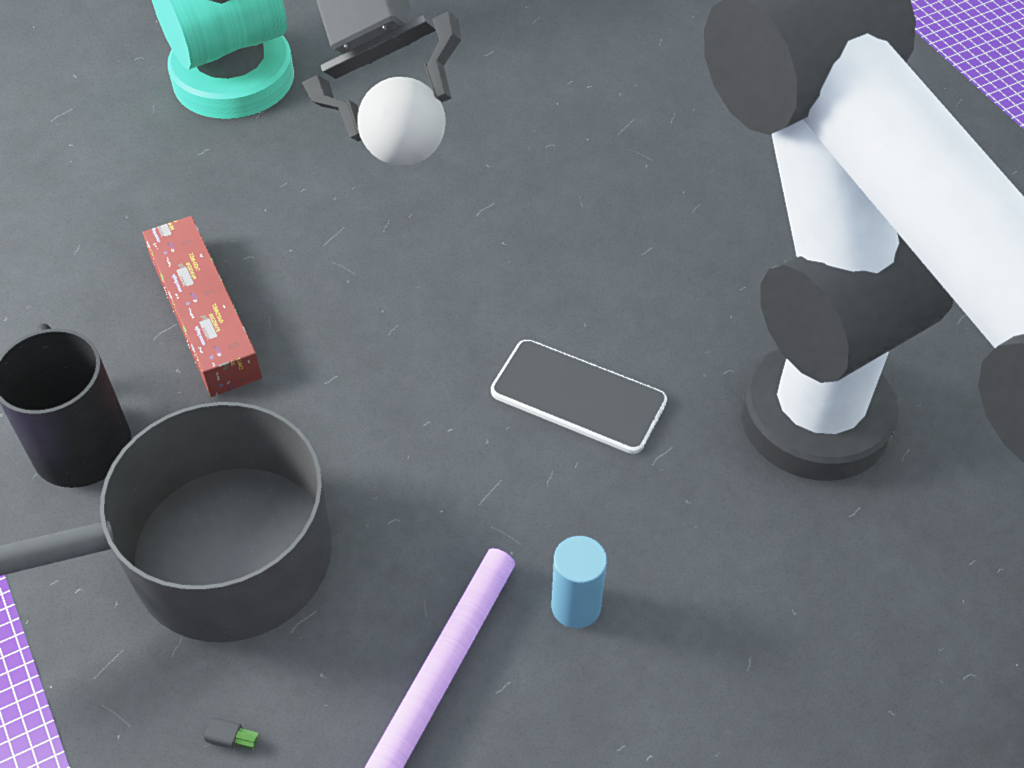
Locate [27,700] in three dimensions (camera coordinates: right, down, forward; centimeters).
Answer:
(-73.2, 47.8, 197.1)

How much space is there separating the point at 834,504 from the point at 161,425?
0.566m

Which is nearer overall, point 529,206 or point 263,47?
point 529,206

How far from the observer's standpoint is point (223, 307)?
3.916 ft

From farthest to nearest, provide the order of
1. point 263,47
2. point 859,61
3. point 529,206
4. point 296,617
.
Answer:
point 263,47, point 529,206, point 296,617, point 859,61

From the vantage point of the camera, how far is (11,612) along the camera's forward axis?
2.058 metres

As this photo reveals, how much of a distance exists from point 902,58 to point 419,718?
1.957 feet

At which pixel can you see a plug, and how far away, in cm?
[230,735], 97.9 cm

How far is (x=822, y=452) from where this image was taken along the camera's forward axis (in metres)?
1.105

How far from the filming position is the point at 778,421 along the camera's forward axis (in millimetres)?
1124

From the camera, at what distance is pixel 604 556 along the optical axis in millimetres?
995

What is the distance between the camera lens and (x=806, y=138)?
0.937 meters

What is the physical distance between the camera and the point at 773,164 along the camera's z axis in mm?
1361

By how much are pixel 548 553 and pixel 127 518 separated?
0.345 m

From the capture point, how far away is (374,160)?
1.364 metres

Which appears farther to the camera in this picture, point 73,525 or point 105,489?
point 73,525

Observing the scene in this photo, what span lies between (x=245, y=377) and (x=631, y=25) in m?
0.637

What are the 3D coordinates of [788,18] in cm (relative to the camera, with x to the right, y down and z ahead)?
(18.6, -24.6, 87.8)

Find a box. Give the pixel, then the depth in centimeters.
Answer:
(202, 306), 119.4 centimeters
